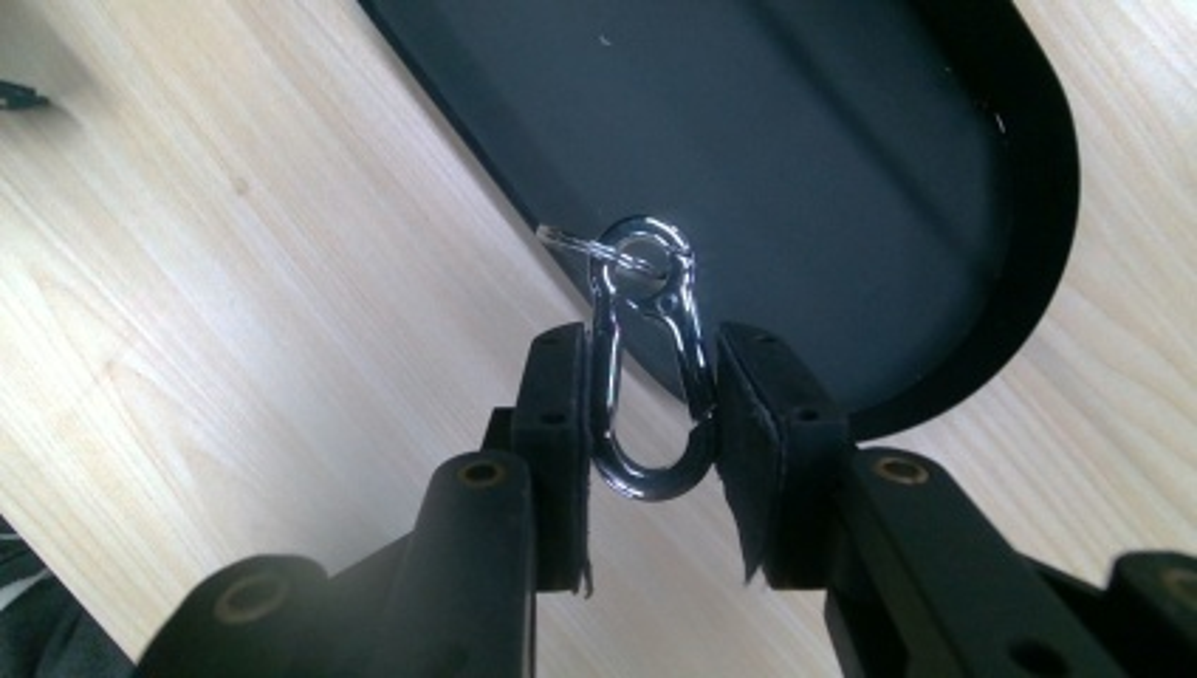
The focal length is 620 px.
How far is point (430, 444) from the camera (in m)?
0.225
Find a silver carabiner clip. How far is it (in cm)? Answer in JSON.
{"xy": [667, 303], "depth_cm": 12.1}
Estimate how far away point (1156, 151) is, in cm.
21.1
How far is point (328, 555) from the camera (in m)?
0.227
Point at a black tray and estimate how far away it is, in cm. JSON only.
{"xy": [837, 131], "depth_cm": 21.3}
